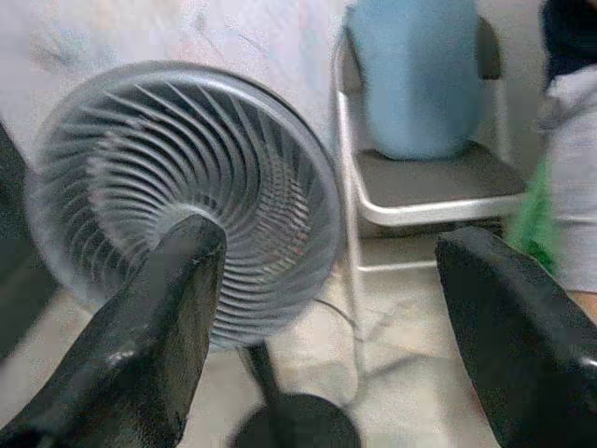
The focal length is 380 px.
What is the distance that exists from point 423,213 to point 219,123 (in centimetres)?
58.6

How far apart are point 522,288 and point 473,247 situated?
18mm

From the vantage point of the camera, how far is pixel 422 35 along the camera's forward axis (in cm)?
84.0

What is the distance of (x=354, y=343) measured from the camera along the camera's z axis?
2.975 ft

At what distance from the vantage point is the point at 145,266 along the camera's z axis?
71mm

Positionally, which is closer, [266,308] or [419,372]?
[266,308]

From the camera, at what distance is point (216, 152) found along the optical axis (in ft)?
0.930

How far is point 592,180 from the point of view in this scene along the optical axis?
456mm

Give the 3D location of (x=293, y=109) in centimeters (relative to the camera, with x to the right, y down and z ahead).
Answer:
(-0.5, -8.3, 27.8)

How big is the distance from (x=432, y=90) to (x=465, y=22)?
160 millimetres

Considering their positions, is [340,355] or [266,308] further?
[340,355]

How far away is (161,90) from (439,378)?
0.820 m

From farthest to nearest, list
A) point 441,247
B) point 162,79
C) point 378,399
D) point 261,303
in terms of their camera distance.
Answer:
1. point 378,399
2. point 261,303
3. point 162,79
4. point 441,247

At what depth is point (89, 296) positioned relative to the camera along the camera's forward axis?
31.9 cm

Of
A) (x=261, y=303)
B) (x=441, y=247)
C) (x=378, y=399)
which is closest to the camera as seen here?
(x=441, y=247)

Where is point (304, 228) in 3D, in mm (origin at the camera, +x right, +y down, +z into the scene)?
(4, 6, 308)

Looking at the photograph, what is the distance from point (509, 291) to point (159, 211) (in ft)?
0.902

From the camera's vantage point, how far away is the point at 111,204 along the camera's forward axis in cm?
29.6

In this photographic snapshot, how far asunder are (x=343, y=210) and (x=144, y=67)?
18.4 centimetres

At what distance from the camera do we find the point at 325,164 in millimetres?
287

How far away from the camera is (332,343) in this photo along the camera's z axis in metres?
0.925

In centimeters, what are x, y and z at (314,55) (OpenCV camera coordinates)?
(3.8, -42.5, 95.8)

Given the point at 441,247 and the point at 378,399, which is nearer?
the point at 441,247
